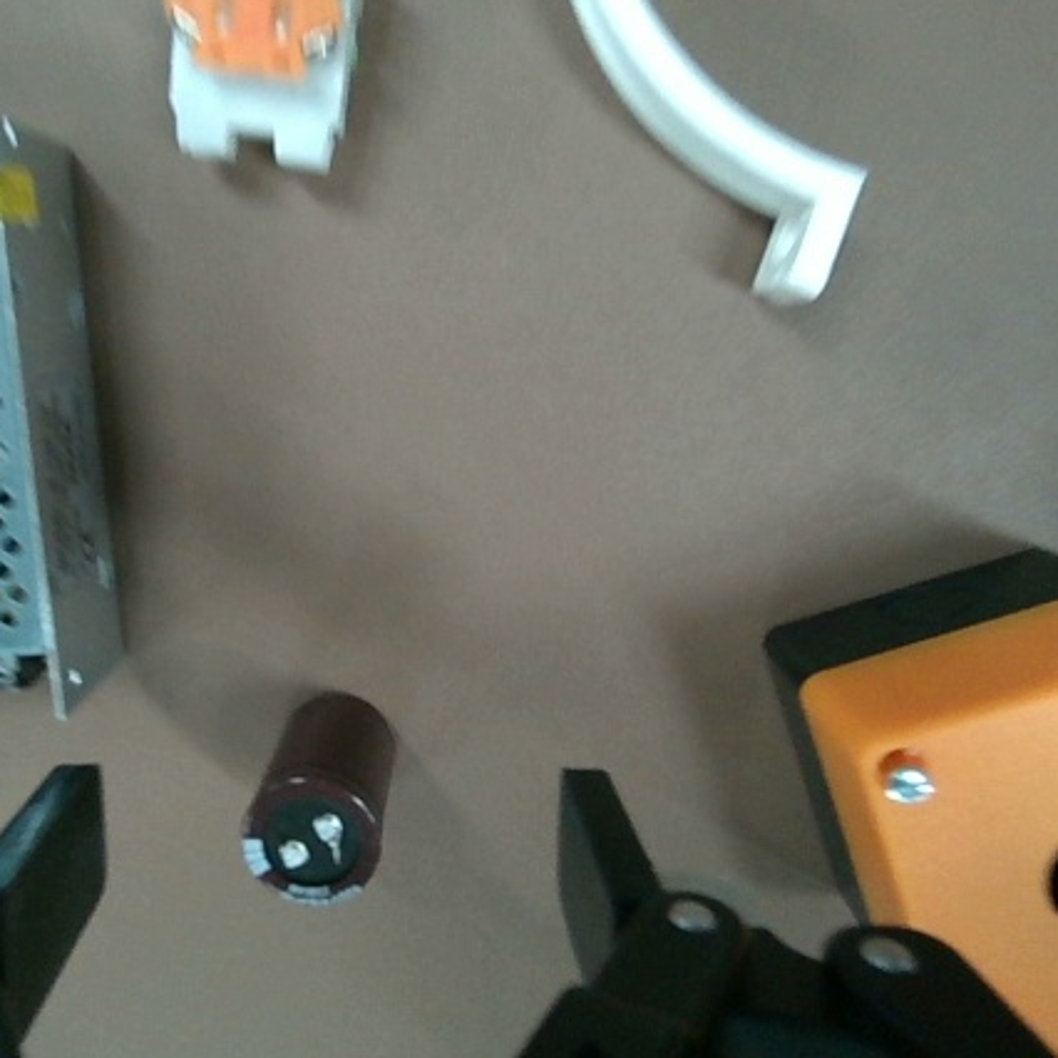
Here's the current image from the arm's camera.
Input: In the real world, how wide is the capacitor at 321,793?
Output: 0.027 metres
